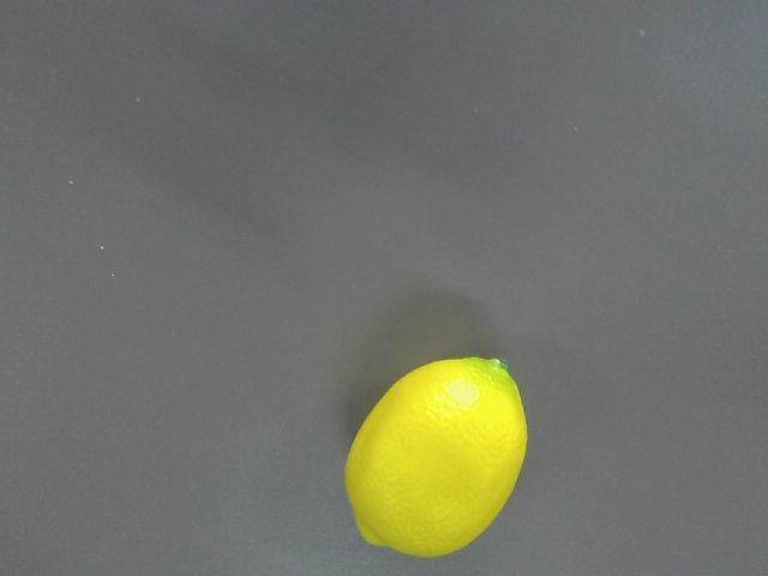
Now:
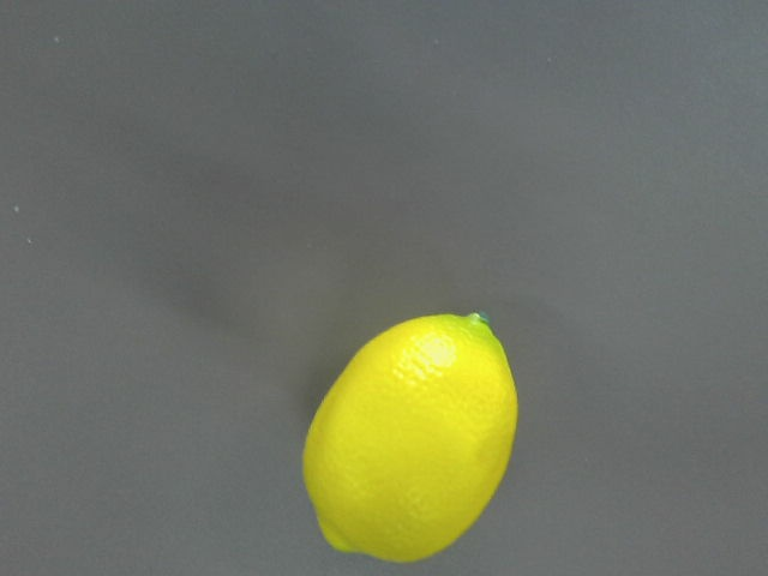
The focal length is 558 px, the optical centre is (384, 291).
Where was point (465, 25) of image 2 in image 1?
[507, 150]
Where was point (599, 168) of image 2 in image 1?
[613, 275]
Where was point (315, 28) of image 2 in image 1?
[379, 148]
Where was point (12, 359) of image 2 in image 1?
[116, 416]
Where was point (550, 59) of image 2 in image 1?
[578, 181]
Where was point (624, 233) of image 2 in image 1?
[630, 331]
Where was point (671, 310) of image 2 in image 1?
[664, 396]
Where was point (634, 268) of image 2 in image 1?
[636, 360]
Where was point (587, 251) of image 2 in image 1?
[597, 345]
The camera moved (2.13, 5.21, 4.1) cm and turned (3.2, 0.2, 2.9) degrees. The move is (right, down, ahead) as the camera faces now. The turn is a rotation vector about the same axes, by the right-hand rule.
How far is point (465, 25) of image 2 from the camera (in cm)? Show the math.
In image 1: (507, 150)
Lens distortion: small
Without the rotation = (507, 150) rotated by (-3.2, -0.2, -2.9) degrees = (497, 177)
Shift in y = 177 - 25 = 152 px
Pixels from centre = 177 - 291 = -114 px
Depth = (focal length * move down - pixels from centre * move ahead) / shift = (558 * 5.21 - (-114) * 4.1) / 152 = (2907.18 - (-467.4)) / 152 = 3374.58 / 152 = 22.2 cm
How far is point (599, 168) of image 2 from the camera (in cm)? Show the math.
In image 1: (613, 275)
Lens distortion: small
Without the rotation = (613, 275) rotated by (-3.2, -0.2, -2.9) degrees = (610, 295)
Shift in y = 295 - 168 = 127 px
Pixels from centre = 295 - 291 = 4 px
Depth = (focal length * move down - pixels from centre * move ahead) / shift = (558 * 5.21 - 4 * 4.1) / 127 = (2907.18 - 16.4) / 127 = 2890.78 / 127 = 22.8 cm
